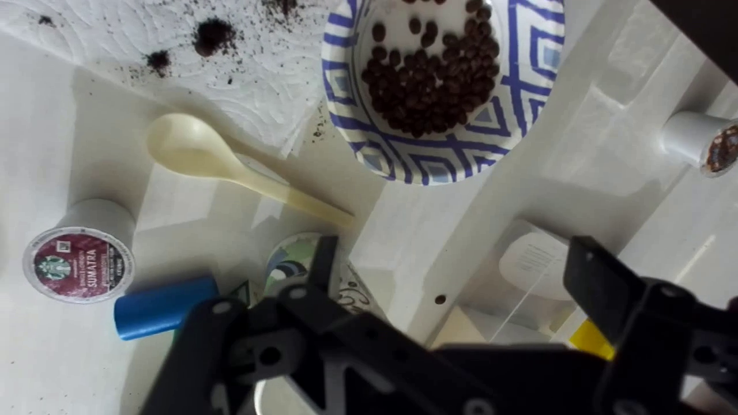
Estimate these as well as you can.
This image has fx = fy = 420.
**What's the depth to the point at column 2, row 266? Give it in inches.**
Approx. 10.1 inches.

**When you look at this picture and think about how far things are from the camera, which would you say is nearer, the point at column 450, row 323 or the point at column 332, row 55?**
The point at column 332, row 55.

**Along the camera's optical axis, how much farther is the point at column 430, row 241 than the point at column 87, row 34? Give it in inches.**
Approx. 5.1 inches.

**Not the pixel distance, the real one: how far is the point at column 332, row 55 from the point at column 430, row 241? Give it in inches.**
Approx. 7.0 inches.

**i need the depth for the point at column 685, row 98
Give it in inches.**
Approx. 13.8 inches.

